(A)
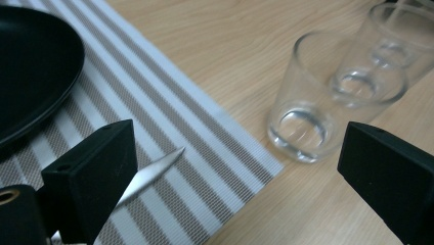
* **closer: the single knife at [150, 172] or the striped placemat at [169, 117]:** single knife
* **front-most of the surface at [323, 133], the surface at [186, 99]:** surface at [323, 133]
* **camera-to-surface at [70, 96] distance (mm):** 211
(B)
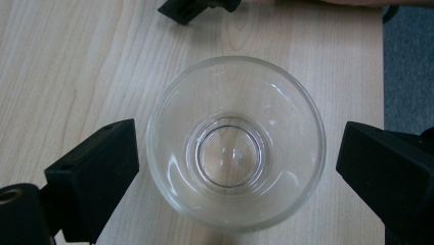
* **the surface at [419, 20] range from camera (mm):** 841
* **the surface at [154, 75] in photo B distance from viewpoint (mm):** 191
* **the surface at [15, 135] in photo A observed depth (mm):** 154
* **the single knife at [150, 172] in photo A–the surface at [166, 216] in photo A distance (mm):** 35
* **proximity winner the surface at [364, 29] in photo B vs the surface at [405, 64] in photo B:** surface at [364, 29] in photo B
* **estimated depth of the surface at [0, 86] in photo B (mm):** 191
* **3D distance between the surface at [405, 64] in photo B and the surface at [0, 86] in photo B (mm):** 1083
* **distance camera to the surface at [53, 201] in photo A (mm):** 58
